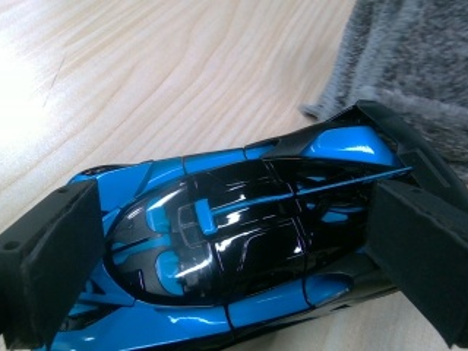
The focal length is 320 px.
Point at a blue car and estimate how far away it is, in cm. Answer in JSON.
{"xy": [236, 259], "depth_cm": 9.1}
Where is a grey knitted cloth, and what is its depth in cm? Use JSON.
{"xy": [458, 98], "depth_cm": 13.3}
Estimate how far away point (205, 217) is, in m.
0.094
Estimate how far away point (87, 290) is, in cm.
8.3
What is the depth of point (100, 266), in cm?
8.6
